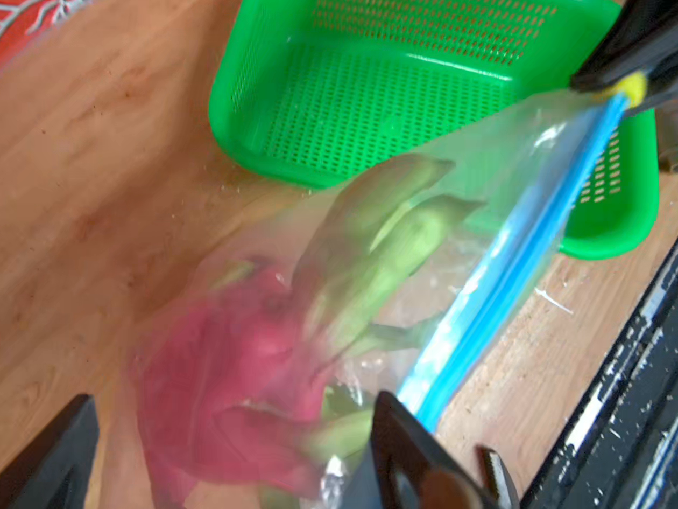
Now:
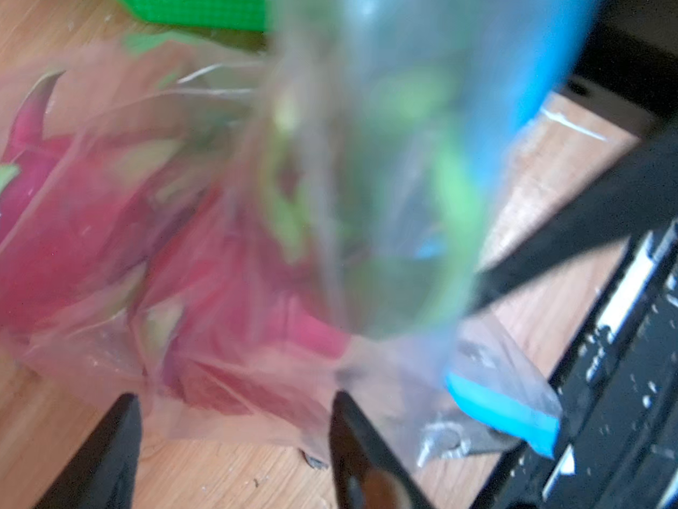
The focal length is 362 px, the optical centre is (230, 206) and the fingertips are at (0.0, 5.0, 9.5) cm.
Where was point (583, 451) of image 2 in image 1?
out of view
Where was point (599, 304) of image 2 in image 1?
[566, 428]
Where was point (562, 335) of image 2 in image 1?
[543, 448]
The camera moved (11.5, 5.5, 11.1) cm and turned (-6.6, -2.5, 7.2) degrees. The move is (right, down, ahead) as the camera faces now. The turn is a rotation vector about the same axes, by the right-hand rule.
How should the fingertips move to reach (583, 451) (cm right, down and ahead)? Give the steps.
Match in image 1: out of view, so can't triangulate
Depth ≈ 20.4 cm
Right of the camera ≈ 19.9 cm
Down from the camera ≈ 13.0 cm
From the fingertips = (right, down, depth) - fingertips = (19.9, 13.0, 20.4) - (0.0, 5.0, 9.5) = (19.9, 8.0, 10.9) cm
Between the fingers? no
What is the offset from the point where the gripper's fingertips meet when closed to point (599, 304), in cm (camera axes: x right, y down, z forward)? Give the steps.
Match in image 1: (566, 428)
Lens distortion: small, but non-square pixels can throw off triangulation
Depth ≈ 21.8 cm
Right of the camera ≈ 22.3 cm
Down from the camera ≈ 5.6 cm
From the fingertips = (right, down, depth) - fingertips = (22.3, 5.6, 21.8) - (0.0, 5.0, 9.5) = (22.3, 0.6, 12.3) cm
Between the fingers? no
